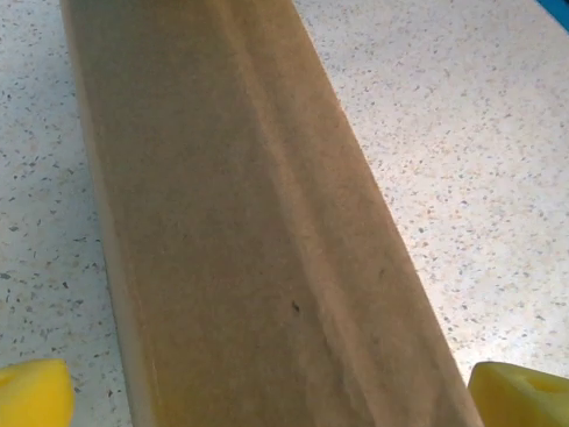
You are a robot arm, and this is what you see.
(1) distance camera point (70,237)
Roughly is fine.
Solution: 0.24m
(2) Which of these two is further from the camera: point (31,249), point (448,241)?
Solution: Point (448,241)
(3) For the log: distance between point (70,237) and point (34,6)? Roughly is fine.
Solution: 0.18m
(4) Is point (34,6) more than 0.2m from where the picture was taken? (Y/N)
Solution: Y
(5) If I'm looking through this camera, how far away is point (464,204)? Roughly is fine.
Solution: 0.34m
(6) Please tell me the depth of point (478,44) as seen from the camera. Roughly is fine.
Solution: 0.44m
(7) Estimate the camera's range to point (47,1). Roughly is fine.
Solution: 0.31m
